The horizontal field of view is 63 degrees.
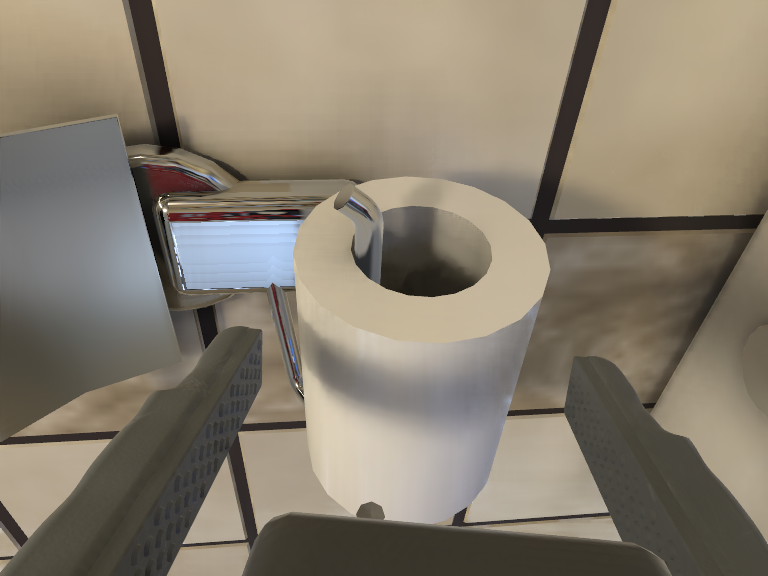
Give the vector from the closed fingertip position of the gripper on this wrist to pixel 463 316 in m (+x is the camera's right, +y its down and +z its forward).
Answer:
(0.012, -0.015, -0.009)

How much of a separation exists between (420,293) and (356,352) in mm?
62

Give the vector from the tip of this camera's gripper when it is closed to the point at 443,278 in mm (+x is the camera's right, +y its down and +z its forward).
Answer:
(12, -25, 42)

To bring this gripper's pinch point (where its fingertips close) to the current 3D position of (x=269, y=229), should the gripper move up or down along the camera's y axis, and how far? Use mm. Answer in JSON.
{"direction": "up", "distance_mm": 44}

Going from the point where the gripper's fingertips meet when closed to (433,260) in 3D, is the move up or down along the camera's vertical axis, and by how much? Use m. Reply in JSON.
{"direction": "up", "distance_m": 0.031}

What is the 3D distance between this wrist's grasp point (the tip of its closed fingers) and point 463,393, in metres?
0.015

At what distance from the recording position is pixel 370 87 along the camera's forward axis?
0.223 m

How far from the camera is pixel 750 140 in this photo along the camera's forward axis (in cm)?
25.4

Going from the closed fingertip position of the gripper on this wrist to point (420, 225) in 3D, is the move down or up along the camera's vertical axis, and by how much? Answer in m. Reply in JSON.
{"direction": "up", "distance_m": 0.042}

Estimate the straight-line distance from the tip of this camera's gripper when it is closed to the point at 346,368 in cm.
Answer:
1.8

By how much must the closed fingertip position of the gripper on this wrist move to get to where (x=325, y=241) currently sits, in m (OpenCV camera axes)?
(-0.025, -0.035, 0.011)

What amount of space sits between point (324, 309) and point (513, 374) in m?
0.060

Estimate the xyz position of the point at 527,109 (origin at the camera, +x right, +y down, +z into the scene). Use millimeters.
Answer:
(54, -67, 235)

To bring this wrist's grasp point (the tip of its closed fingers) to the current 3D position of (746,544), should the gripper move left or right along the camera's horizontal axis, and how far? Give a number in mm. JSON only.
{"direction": "right", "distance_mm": 48}

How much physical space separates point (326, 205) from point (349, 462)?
81mm

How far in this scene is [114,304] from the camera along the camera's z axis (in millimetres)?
244

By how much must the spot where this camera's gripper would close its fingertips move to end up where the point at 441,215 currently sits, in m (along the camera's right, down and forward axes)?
(0.009, -0.044, 0.025)

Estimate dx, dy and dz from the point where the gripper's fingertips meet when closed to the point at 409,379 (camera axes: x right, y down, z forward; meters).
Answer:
(-0.002, 0.002, -0.005)

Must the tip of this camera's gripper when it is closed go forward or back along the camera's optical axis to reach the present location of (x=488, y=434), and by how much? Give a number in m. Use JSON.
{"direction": "forward", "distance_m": 0.026}

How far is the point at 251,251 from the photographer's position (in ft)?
0.796
